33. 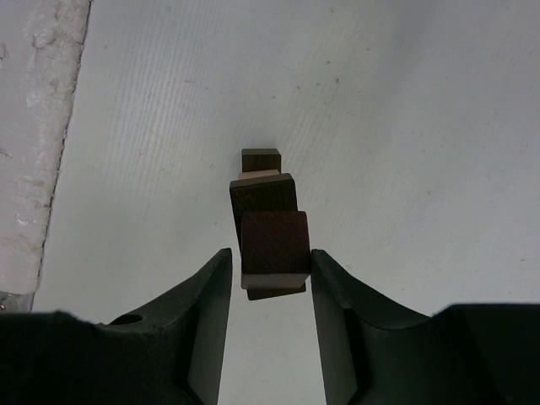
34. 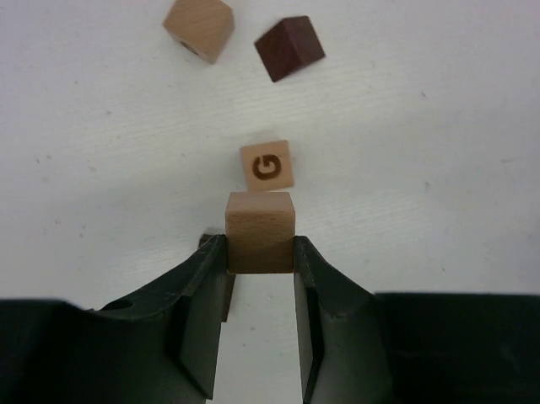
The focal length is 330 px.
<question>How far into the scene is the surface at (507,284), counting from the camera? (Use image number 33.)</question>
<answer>The surface at (507,284) is at a depth of 346 millimeters.</answer>
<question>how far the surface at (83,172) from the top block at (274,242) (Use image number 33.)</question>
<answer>The straight-line distance between the surface at (83,172) and the top block at (274,242) is 204 millimeters.</answer>
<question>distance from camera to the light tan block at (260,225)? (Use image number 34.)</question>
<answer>Judging by eye, the light tan block at (260,225) is 142 millimeters from the camera.</answer>
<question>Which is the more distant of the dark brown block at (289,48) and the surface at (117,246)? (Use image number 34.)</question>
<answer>As for the dark brown block at (289,48) and the surface at (117,246), the farther away is the surface at (117,246).</answer>
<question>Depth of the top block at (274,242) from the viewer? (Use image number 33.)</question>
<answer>From where the picture was taken, the top block at (274,242) is about 142 millimeters away.</answer>
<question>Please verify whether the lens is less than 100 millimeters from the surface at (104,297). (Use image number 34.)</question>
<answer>No</answer>
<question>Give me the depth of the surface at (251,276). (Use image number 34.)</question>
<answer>The surface at (251,276) lies at roughly 250 millimeters from the camera.</answer>
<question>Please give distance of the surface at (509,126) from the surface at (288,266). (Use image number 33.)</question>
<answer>The 3D distance between the surface at (509,126) and the surface at (288,266) comes to 270 millimeters.</answer>
